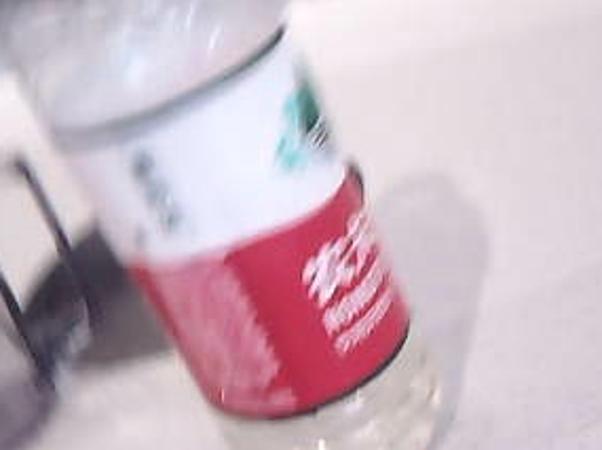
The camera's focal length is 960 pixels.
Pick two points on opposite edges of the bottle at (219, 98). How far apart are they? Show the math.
Actual size ≈ 5.7 cm
Opposite edges: (69, 163), (300, 64)
Apparent size = √((300 - 69)² + (163 - 64)²) = 251 px
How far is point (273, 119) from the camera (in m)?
0.204
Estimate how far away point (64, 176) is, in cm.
58.4
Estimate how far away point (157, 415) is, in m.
0.337
